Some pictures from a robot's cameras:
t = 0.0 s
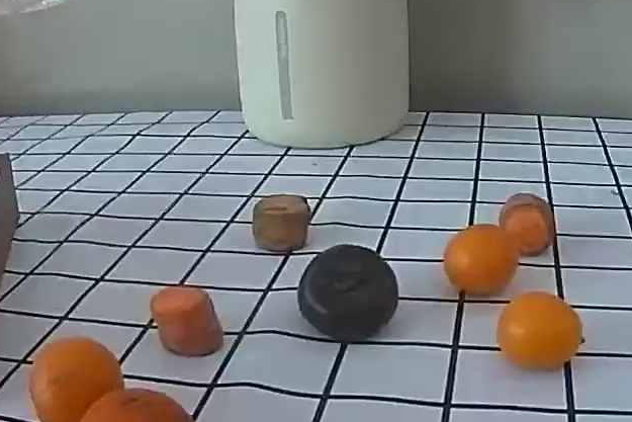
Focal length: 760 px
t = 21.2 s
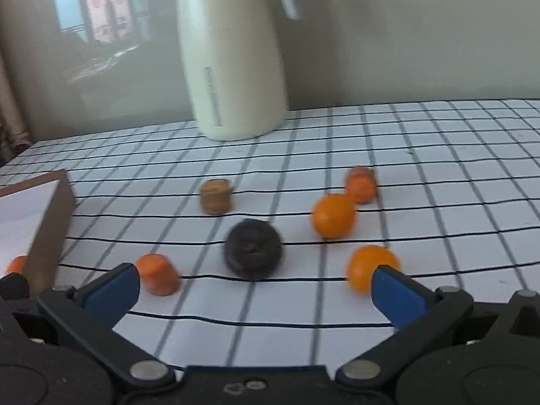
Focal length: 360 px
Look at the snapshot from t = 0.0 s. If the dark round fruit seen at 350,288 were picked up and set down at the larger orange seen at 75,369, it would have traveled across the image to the left.
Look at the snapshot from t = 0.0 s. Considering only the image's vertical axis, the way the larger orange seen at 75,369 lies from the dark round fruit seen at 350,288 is down.
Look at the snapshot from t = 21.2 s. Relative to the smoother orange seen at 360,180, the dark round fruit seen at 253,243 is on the left in the image.
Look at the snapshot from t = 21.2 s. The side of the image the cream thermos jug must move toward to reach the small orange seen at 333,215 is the right.
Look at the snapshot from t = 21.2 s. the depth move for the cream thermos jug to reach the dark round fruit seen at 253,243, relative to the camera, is closer
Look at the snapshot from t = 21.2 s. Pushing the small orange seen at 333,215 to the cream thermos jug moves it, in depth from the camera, farther
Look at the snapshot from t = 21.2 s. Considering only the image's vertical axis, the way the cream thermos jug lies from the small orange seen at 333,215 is up.
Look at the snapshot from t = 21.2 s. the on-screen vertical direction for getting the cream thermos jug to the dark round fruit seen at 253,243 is down
